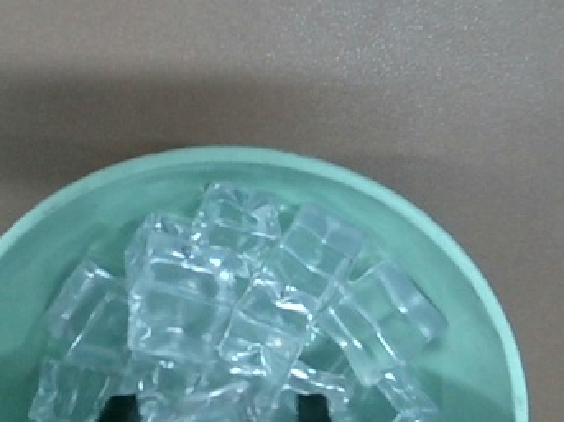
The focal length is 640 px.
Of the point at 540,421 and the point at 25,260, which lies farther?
the point at 540,421

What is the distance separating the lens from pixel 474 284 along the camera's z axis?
134 millimetres

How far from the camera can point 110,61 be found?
0.178 meters

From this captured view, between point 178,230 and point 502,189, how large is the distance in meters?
0.096

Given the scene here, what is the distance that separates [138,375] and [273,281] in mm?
43

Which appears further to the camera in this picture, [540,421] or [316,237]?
[540,421]

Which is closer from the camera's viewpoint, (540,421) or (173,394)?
(173,394)

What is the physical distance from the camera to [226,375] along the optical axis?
6.60 inches

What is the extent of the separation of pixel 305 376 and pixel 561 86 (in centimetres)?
11.0

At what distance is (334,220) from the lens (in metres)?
0.163

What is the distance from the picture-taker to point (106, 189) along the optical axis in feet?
0.456

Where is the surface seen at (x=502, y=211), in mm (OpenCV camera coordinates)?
(65, 0, 191)

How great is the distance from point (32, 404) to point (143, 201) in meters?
0.065

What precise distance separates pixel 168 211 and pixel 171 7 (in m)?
0.058

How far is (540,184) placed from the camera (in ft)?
0.623

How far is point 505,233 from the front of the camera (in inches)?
7.59

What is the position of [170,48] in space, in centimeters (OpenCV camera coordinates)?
(-3.2, -4.6, 17.8)

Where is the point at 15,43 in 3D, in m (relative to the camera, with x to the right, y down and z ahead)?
(-0.075, -0.047, 0.176)

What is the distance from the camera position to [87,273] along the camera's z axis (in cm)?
16.5

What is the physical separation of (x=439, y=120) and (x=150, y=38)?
86 mm

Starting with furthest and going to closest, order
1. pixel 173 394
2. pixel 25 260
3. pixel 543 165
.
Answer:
pixel 543 165 → pixel 173 394 → pixel 25 260

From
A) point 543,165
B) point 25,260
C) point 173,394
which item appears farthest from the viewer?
point 543,165

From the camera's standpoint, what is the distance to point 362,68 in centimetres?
18.1
